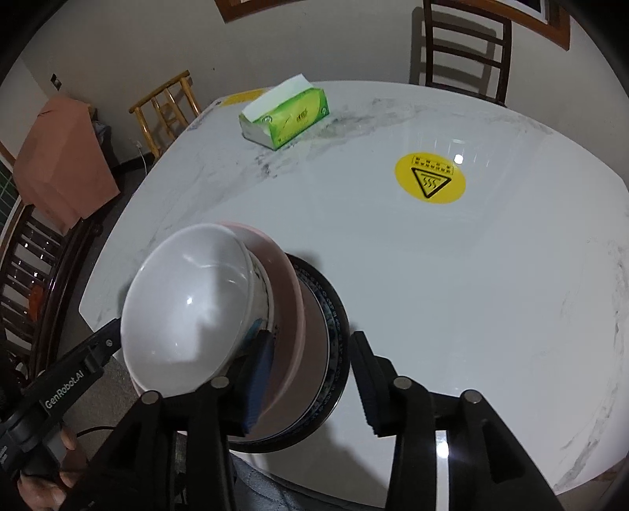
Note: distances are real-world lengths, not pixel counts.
The Euclidean distance from the spot at column 357, row 317 to the spot at column 330, row 253 measures 74 millimetres.
Looking through the camera, the spot at column 469, row 100 is about 336 millimetres away.
From the camera's viewpoint, the farther of the spot at column 440, row 136 and the spot at column 406, row 248 is the spot at column 440, row 136.
The spot at column 311, row 399 sits 163 millimetres from the camera.
Measured from the camera, the spot at column 302, row 227 is 279 millimetres away.
Of the spot at column 357, row 317 and the spot at column 330, row 253, the more remote from the camera is the spot at column 330, row 253.
